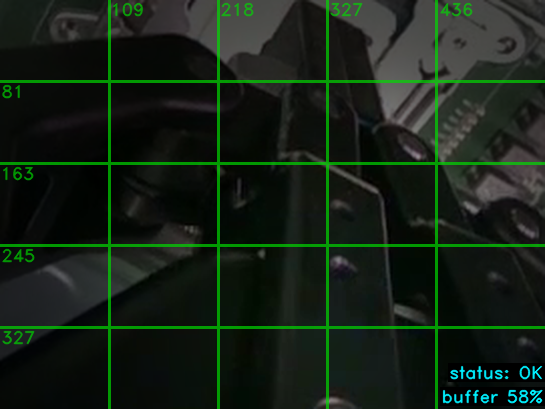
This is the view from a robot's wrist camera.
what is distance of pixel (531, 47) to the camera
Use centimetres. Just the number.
20.0
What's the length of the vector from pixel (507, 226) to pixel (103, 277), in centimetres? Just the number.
14.8
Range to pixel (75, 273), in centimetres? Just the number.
23.5
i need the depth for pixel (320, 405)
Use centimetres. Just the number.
6.8
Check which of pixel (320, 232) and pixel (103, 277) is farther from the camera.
pixel (103, 277)
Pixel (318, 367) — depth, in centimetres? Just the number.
7.1
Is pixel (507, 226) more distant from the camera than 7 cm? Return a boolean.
true
